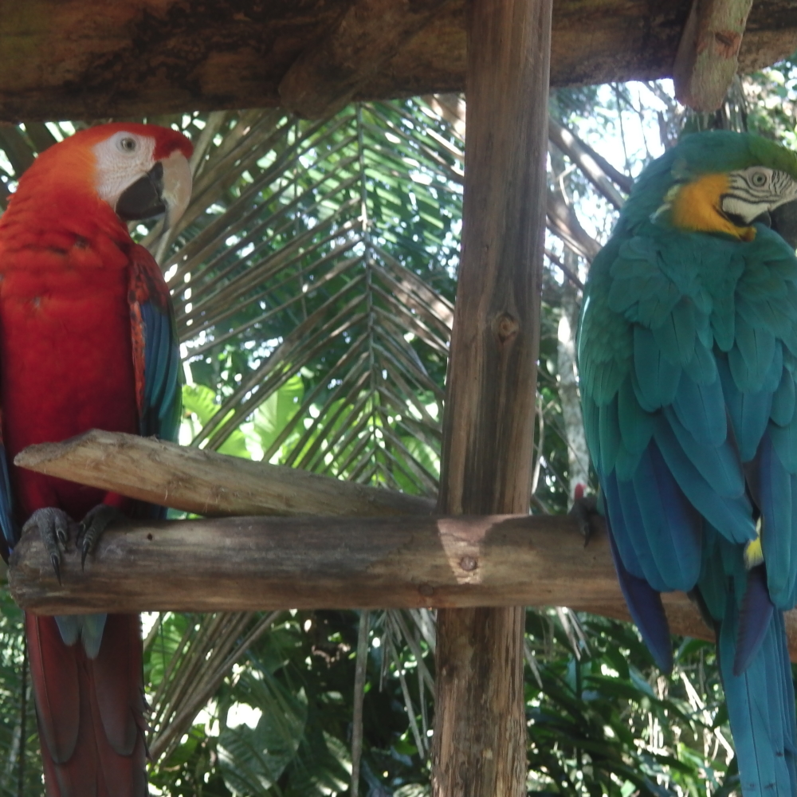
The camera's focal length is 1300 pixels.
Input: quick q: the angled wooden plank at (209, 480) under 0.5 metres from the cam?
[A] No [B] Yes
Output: A
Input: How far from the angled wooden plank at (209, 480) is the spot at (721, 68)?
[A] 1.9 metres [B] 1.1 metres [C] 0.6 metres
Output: C
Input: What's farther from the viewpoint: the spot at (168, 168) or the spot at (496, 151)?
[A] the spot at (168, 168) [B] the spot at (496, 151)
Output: A
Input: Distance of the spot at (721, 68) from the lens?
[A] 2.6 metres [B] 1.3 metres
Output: B
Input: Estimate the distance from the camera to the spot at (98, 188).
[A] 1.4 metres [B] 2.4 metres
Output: A
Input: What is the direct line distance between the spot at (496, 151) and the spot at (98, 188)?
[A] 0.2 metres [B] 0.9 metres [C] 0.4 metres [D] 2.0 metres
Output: C
